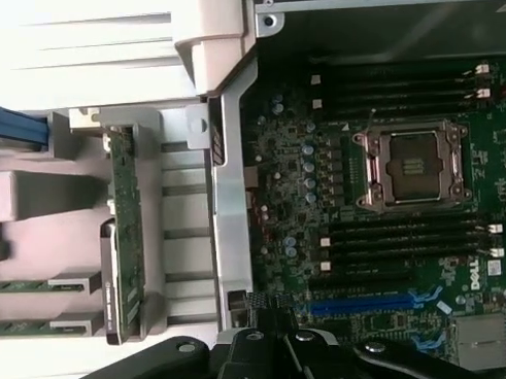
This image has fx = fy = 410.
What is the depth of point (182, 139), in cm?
37.1
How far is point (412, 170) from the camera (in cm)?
35.2
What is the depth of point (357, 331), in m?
0.356
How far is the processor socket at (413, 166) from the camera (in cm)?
36.6
